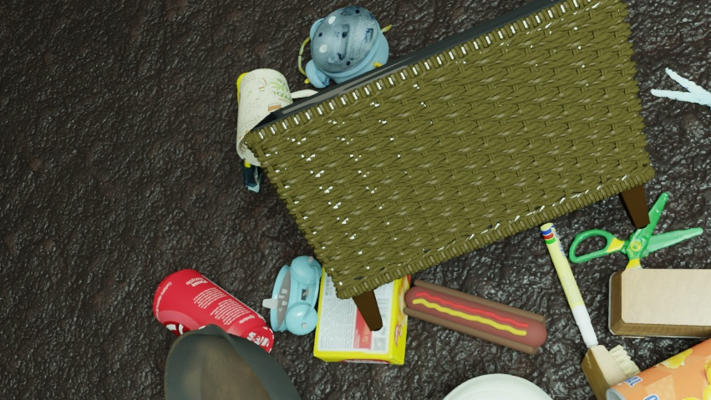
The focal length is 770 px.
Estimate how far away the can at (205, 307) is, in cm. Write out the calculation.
Edges: (164, 278), (269, 351)
True size across the line of sight ≈ 14.8 cm
Apparent size = √((269 − 164)² + (351 − 278)²) = 128 px
Depth = focal length × true size ÷ apparent size = 770 × 14.8 ÷ 128 = 89.0 cm
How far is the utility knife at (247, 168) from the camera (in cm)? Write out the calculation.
Edges: (244, 74), (249, 191)
True size across the line of sight ≈ 14.9 cm
Apparent size = √((249 − 244)² + (191 − 74)²) = 117 px
Depth = focal length × true size ÷ apparent size = 770 × 14.9 ÷ 117 = 98.1 cm
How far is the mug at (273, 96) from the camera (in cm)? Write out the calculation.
Edges: (312, 90), (253, 165)
True size across the line of sight ≈ 11.7 cm
Apparent size = √((312 − 253)² + (165 − 90)²) = 95 px
Depth = focal length × true size ÷ apparent size = 770 × 11.7 ÷ 95 = 94.8 cm
